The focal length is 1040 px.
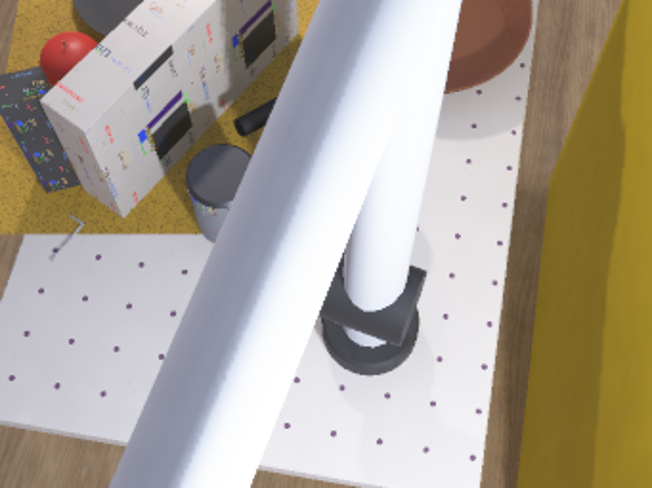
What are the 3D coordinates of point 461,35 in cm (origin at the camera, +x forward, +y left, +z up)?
(125.6, -16.7, 25.7)

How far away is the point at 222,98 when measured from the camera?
3.925 ft

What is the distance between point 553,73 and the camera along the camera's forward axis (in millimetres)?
2200

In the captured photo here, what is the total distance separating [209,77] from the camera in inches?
44.70

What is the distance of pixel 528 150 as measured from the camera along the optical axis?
2128 mm

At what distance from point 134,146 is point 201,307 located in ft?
2.08

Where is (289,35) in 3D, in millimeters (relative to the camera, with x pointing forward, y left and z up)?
(1246, 44, 252)

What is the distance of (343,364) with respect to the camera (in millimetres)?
1087

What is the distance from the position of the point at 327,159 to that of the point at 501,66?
764 mm

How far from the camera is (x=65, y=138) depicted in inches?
41.43

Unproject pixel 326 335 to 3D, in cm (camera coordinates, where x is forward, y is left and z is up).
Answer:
(108.1, -0.1, -9.4)

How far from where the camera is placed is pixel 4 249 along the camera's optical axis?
2.06m

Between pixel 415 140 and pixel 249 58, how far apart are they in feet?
1.69

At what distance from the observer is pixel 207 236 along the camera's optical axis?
1145 millimetres

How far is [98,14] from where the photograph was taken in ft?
4.14
